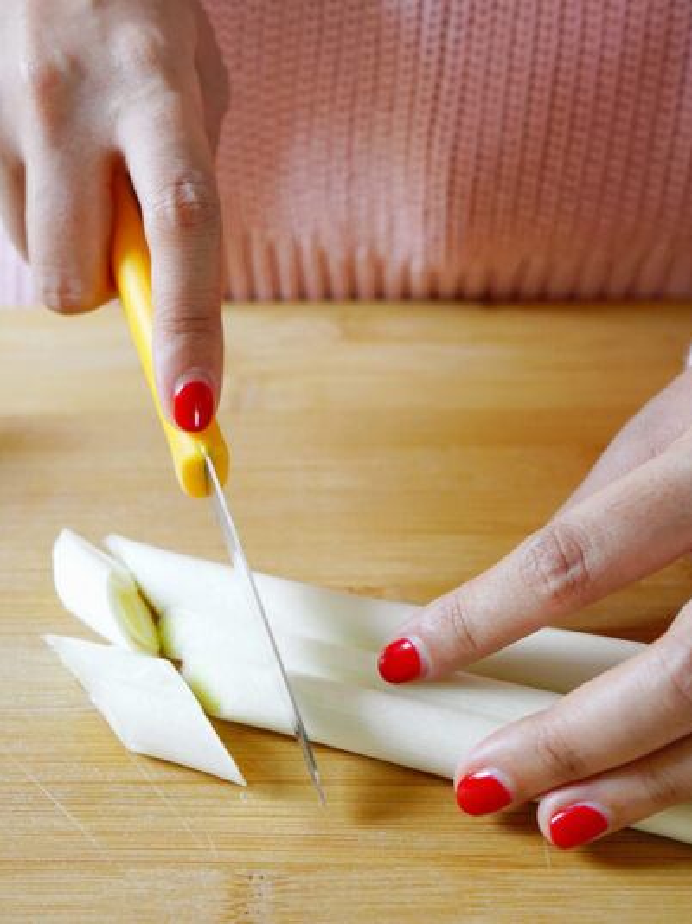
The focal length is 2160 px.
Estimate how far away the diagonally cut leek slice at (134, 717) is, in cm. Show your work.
Edges: (44, 636), (246, 785)
Real size ≈ 5.3 cm
Apparent size = √((246 - 44)² + (785 - 636)²) = 251 px
Distance = focal length × real size / apparent size = 2160 × 5.3 / 251 = 45.6 cm
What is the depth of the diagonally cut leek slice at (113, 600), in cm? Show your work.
Edges: (51, 553), (162, 648)
Real size ≈ 3.3 cm
Apparent size = √((162 - 51)² + (648 - 553)²) = 146 px
Distance = focal length × real size / apparent size = 2160 × 3.3 / 146 = 48.8 cm
